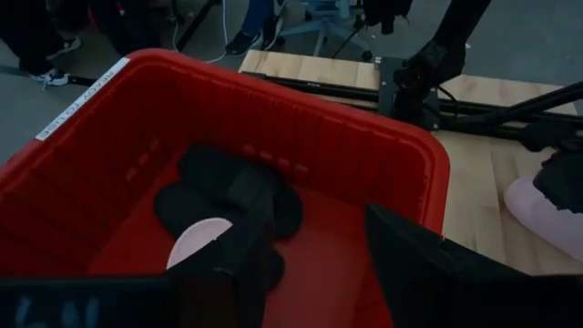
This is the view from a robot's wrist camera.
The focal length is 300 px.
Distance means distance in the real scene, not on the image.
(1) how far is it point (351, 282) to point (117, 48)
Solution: ~2223mm
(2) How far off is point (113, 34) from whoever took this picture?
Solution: ~1893mm
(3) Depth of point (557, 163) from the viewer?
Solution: ~357mm
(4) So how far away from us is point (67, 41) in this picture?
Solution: ~2311mm
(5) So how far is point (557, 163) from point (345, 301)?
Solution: ~324mm
